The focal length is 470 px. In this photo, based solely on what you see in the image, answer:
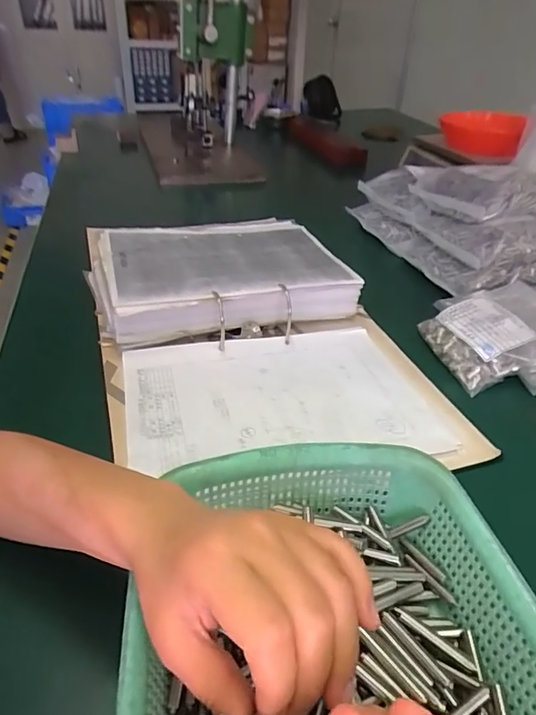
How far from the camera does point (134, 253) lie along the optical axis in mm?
600

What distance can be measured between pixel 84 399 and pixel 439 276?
53.7cm

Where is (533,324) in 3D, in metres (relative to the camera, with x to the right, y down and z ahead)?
(0.303, -0.037, 0.543)

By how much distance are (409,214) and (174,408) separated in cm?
51.8

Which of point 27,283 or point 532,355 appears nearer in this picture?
point 532,355

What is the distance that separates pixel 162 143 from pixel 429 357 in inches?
33.88

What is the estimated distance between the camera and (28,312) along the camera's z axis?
0.67 m

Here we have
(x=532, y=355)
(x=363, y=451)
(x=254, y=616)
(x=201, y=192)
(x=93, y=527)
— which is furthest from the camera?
(x=201, y=192)

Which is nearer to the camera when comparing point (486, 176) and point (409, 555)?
point (409, 555)

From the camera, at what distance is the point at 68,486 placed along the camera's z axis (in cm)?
27.5

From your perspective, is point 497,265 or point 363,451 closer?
point 363,451

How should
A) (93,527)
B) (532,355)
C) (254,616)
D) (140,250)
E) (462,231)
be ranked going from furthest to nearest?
(462,231) > (140,250) > (532,355) > (93,527) > (254,616)

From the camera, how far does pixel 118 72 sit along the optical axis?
2.45 meters

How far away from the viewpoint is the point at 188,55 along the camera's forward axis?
3.196 ft

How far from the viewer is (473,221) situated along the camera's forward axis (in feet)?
2.20

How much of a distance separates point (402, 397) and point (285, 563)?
0.34 metres

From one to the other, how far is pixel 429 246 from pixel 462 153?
276 millimetres

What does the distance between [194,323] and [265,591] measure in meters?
0.38

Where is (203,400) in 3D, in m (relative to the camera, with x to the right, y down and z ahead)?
(-0.065, 0.044, 0.478)

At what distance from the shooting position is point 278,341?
563 mm

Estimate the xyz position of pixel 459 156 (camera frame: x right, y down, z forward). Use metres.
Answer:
(0.356, -0.373, 0.882)

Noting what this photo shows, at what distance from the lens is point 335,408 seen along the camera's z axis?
1.595ft

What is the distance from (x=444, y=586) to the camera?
0.32m
